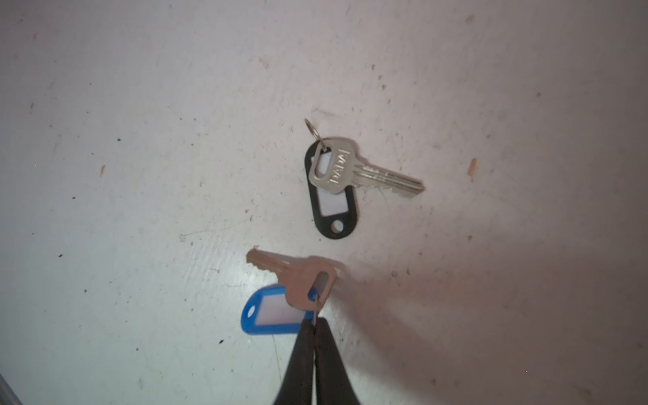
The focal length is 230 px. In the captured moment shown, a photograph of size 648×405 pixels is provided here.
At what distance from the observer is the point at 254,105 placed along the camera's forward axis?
0.444 feet

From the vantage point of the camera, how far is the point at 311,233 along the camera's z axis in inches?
4.76

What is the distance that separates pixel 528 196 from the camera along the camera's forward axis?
92 millimetres

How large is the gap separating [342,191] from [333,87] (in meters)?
0.052

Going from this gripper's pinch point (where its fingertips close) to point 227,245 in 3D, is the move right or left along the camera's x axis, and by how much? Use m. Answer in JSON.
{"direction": "left", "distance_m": 0.049}

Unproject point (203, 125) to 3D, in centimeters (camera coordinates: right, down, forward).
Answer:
(-7.0, -4.6, 14.7)

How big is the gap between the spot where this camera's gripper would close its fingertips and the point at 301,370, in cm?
2.9

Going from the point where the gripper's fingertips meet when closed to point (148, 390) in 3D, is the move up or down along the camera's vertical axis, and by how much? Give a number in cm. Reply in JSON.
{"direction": "down", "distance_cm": 7.1}

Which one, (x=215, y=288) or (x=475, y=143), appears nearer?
(x=475, y=143)

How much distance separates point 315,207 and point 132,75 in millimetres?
174

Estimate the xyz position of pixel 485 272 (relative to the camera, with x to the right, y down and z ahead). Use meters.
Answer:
(0.074, 0.028, 0.095)

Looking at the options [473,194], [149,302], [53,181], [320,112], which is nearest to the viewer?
[473,194]

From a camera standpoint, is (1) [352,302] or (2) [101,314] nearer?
(1) [352,302]

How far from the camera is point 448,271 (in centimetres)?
10.0

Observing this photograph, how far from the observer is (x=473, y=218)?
97mm

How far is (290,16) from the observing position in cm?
13.0

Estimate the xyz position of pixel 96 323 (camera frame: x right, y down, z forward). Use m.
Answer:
(-0.166, 0.088, 0.175)

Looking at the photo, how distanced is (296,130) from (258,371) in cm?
12.9

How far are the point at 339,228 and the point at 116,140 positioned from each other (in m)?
0.183

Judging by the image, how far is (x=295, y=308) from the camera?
11.7cm

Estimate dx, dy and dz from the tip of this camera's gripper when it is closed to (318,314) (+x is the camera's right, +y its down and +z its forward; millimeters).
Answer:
(5, 0, 14)

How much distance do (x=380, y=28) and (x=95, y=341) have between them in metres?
0.278

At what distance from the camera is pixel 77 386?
0.589ft

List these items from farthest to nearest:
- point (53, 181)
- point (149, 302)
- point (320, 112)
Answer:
point (53, 181)
point (149, 302)
point (320, 112)

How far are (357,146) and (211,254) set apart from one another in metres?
0.106

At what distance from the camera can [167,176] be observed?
156 millimetres

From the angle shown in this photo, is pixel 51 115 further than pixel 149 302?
Yes
